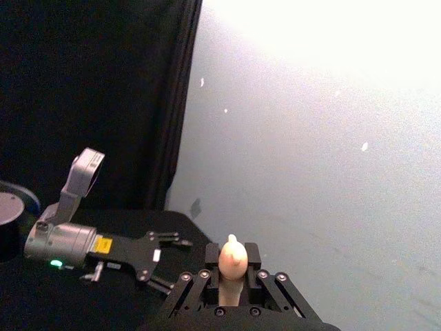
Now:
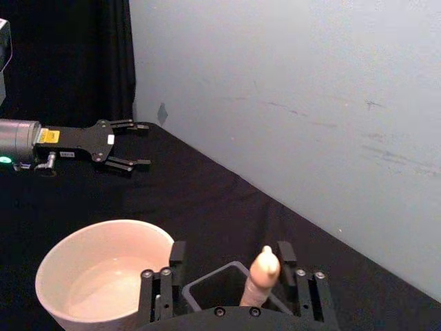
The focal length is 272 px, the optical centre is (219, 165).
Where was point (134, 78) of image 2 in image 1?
[175, 168]
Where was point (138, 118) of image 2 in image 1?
[171, 205]
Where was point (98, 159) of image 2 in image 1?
[142, 278]
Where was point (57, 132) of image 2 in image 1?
[110, 241]
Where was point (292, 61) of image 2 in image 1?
[338, 201]
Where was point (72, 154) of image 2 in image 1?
[118, 266]
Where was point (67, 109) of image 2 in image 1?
[108, 186]
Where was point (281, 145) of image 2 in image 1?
[318, 279]
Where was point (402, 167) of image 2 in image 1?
out of view
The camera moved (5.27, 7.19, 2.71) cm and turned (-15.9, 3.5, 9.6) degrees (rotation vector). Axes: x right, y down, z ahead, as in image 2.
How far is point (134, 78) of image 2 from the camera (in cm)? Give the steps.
Same point in image 1: (175, 168)
Lens distortion: small
Without the rotation = (175, 168) rotated by (15.9, -3.5, -9.6) degrees = (151, 100)
Shift in y = 100 - 78 = 22 px
Pixels from centre = 100 - 165 = -65 px
Depth = (focal length × move down - pixels from centre × move ahead) / shift = (272 × 7.19 - (-65) × 2.71) / 22 = (1955.68 - (-176.15)) / 22 = 2131.83 / 22 = 96.9 cm
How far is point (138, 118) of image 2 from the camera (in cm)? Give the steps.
Same point in image 1: (171, 205)
Lens distortion: small
Without the rotation = (171, 205) rotated by (15.9, -3.5, -9.6) degrees = (155, 138)
Shift in y = 138 - 118 = 20 px
Pixels from centre = 138 - 165 = -27 px
Depth = (focal length × move down - pixels from centre × move ahead) / shift = (272 × 7.19 - (-27) × 2.71) / 20 = (1955.68 - (-73.17)) / 20 = 2028.85 / 20 = 101.4 cm
